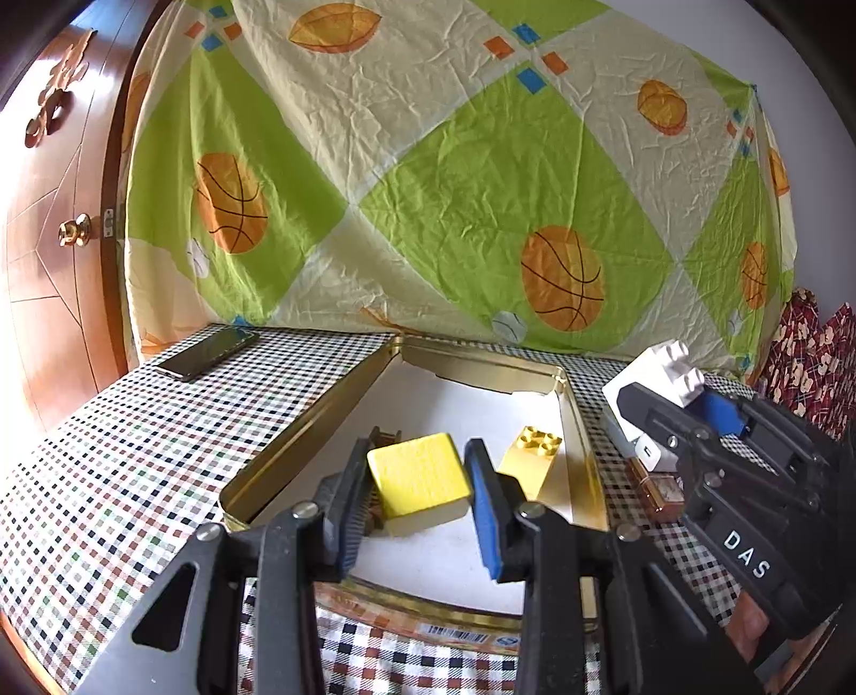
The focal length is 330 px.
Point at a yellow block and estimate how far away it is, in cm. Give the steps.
Location: (420, 479)
Edge pixels: (379, 494), (465, 473)
Apparent size = √((465 − 379)² + (494 − 473)²) = 89 px
Real size ≈ 2.8 cm
Distance = focal length × real size / apparent size = 330 × 2.8 / 89 = 10.4 cm
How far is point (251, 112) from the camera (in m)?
0.33
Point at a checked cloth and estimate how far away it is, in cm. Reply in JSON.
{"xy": [150, 476], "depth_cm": 18.0}
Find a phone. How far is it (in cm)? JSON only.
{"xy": [197, 358], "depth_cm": 35.7}
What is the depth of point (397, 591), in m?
0.10
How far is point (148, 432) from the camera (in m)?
0.22
